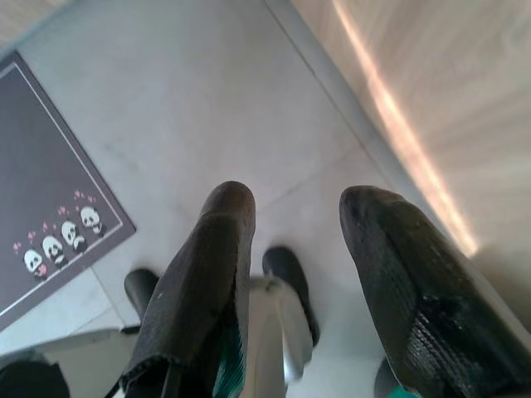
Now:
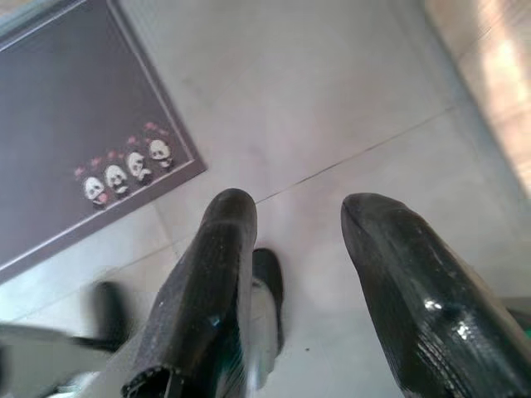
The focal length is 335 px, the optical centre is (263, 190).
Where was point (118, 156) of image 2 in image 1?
[52, 227]
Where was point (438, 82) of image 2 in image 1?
[345, 121]
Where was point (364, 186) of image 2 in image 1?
[288, 229]
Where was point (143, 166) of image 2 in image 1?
[76, 234]
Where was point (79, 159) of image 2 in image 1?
[16, 235]
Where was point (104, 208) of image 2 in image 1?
[45, 279]
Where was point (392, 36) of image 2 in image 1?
[295, 82]
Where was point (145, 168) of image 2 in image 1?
[78, 236]
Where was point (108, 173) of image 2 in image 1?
[44, 245]
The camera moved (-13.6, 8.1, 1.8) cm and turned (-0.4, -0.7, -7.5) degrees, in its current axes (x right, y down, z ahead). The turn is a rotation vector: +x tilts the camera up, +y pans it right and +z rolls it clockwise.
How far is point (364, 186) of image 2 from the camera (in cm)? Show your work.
Match in image 1: (288, 229)
Lens distortion: small
With the camera's turn undone = (288, 229) rotated by (0.4, 0.7, 7.5) degrees = (287, 230)
Shift in x = 287 - 364 = -77 px
Pixels from centre = 287 - 263 = 24 px
Depth = (focal length * move right - pixels from centre * move ahead) / shift = (335 * (-13.6) - 24 * 1.8) / (-77) = (-4556 - 43.2) / (-77) = -4599.2 / (-77) = 59.7 cm
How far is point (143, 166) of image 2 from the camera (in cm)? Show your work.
Match in image 1: (76, 234)
Lens distortion: small
With the camera's turn undone = (76, 234) rotated by (0.4, 0.7, 7.5) degrees = (77, 207)
Shift in x = 77 - 143 = -66 px
Pixels from centre = 77 - 263 = -186 px
Depth = (focal length * move right - pixels from centre * move ahead) / shift = (335 * (-13.6) - (-186) * 1.8) / (-66) = (-4556 - (-334.8)) / (-66) = -4221.2 / (-66) = 64.0 cm
